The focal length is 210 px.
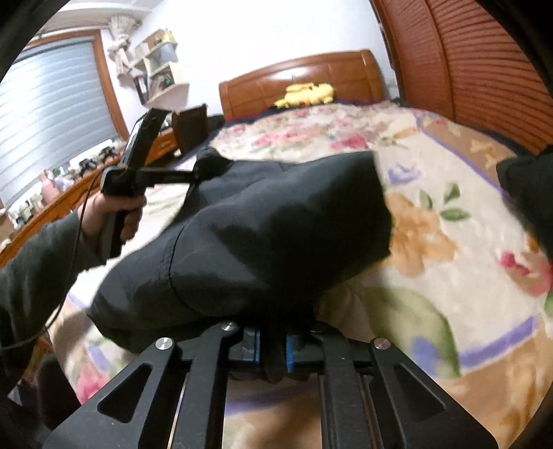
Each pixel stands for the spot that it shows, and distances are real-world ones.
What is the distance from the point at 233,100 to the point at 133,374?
83.05 inches

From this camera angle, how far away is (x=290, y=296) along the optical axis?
0.089 meters

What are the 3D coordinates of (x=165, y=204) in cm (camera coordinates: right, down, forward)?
(-31.4, -7.2, 58.0)

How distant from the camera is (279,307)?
9.0 cm

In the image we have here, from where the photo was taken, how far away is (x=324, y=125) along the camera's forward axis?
0.952m

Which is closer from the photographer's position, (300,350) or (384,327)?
(300,350)

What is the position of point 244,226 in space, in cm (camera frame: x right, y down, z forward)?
(-1.1, -0.1, 8.9)

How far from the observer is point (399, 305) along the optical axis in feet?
0.488

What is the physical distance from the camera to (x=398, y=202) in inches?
10.70

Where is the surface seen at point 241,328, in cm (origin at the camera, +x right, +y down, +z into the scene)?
(-1.2, 4.2, 8.3)

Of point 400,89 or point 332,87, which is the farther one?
point 332,87

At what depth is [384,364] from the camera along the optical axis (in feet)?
0.177

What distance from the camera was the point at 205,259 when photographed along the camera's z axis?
3.64 inches

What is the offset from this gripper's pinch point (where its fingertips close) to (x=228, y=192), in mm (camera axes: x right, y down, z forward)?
(-49, -79, 112)

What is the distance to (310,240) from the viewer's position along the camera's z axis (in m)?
0.086

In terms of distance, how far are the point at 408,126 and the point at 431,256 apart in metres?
0.517

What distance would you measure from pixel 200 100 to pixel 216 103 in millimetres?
199

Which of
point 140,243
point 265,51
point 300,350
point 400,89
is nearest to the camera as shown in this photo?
point 300,350

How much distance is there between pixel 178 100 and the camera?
1896 mm

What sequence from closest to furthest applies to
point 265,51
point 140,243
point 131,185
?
point 131,185
point 140,243
point 265,51

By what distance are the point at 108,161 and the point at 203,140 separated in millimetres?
822

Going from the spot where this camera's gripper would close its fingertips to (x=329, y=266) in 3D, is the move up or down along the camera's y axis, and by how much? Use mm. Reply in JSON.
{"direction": "up", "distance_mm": 20}

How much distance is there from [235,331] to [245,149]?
0.904 m

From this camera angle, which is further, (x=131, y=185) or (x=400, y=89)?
(x=400, y=89)

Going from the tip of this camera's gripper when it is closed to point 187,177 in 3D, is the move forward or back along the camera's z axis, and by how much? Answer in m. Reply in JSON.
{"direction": "forward", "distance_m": 0.127}

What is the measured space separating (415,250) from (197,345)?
226 mm

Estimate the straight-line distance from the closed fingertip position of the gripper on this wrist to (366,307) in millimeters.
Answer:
92
